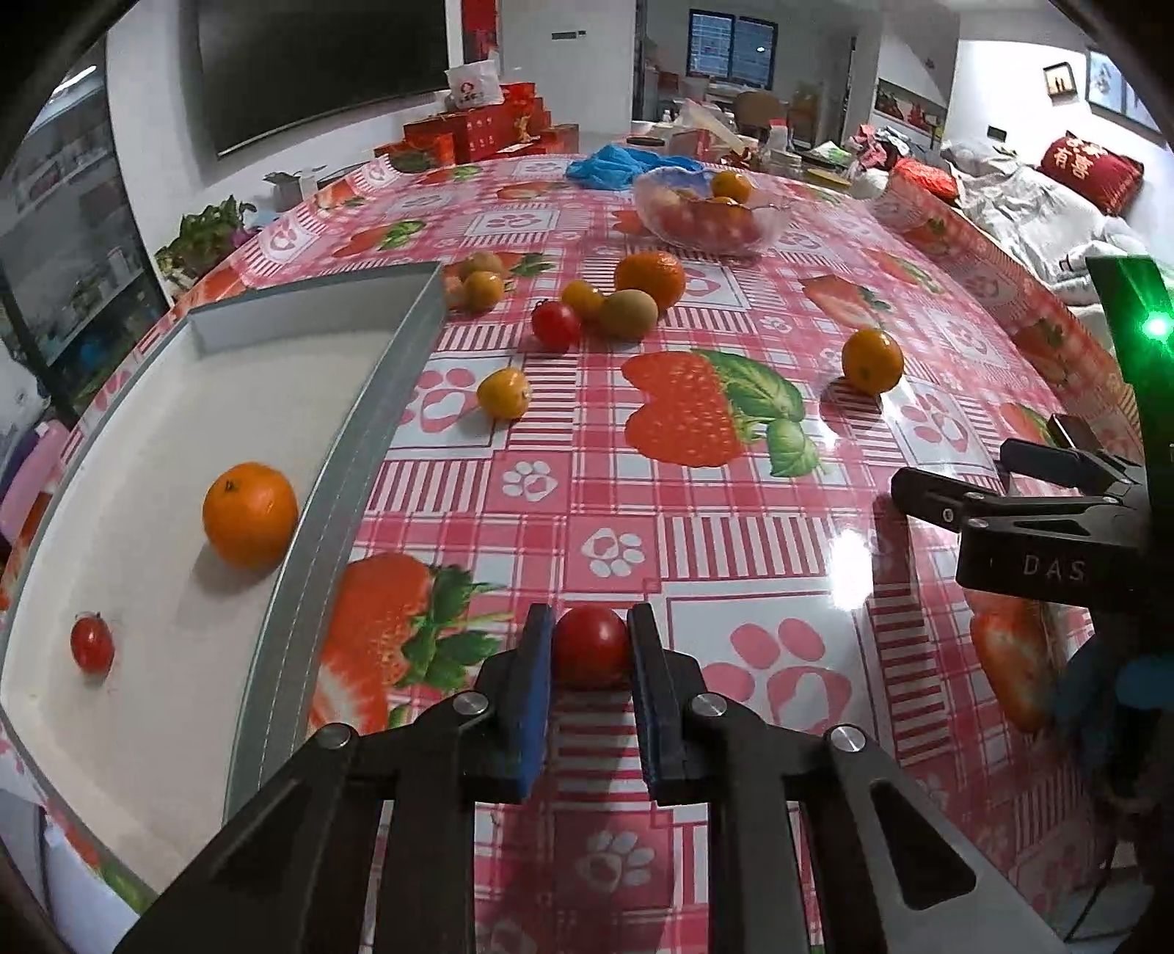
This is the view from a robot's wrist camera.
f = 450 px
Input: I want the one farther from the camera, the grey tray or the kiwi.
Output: That's the kiwi.
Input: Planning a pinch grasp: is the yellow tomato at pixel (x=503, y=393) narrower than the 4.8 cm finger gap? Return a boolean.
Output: True
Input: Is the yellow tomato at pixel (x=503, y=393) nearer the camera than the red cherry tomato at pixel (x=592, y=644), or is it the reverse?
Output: The red cherry tomato is nearer the lens.
